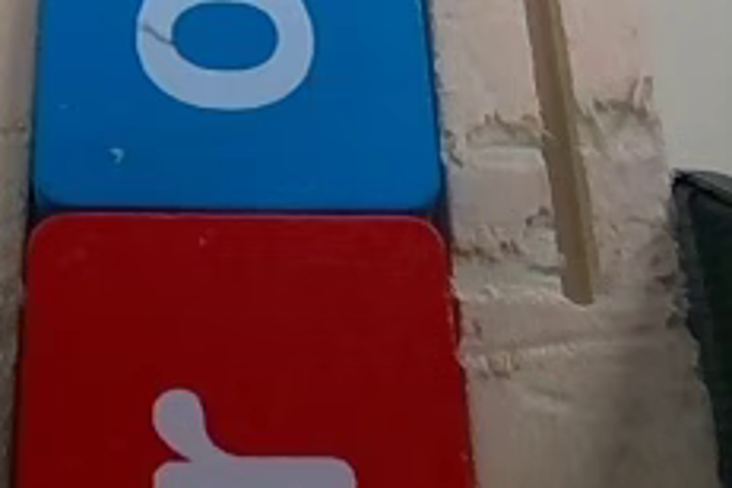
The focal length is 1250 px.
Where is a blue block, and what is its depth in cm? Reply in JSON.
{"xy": [229, 23], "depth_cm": 10.0}
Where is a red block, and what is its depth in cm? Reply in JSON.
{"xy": [245, 445], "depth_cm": 8.3}
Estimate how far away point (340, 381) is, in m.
0.086
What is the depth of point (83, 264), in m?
0.089
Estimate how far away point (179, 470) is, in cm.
8.2
